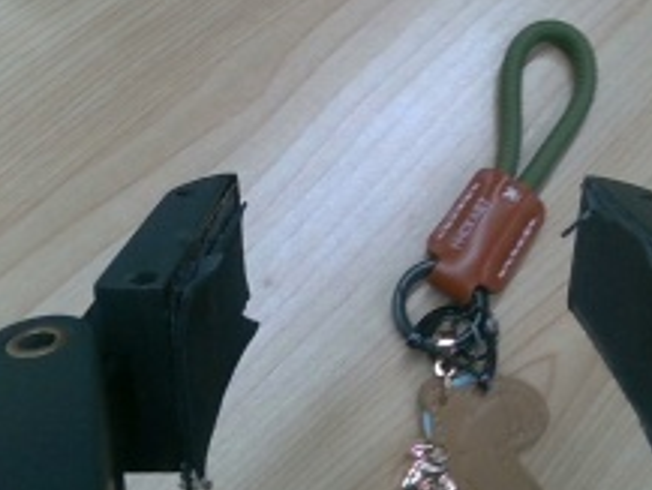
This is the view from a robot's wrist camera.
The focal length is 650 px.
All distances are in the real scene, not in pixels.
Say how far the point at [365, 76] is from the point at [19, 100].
112 millimetres
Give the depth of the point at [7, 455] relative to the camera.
61 millimetres
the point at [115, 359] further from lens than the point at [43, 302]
no
